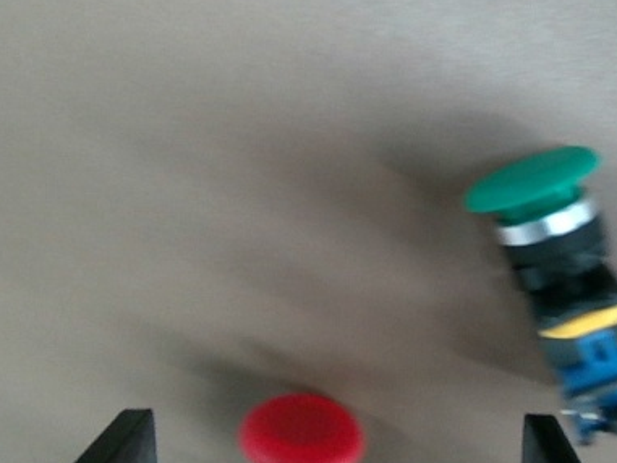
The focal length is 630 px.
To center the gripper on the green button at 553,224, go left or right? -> Measured against the claw, the green button at 553,224 lies right.
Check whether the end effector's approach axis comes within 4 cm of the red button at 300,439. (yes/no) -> yes
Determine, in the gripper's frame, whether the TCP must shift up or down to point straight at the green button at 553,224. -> To aim directly at the green button at 553,224, the end effector must shift, in its own frame, up.
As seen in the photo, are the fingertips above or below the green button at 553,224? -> The fingertips appear below the green button at 553,224 in the photo.
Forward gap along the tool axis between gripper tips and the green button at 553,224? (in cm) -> The approach depth from the fingertips to the green button at 553,224 is about 1.1 cm.
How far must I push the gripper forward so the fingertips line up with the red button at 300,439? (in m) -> The gripper's remaining advance to be level with the red button at 300,439 is 0.031 m.
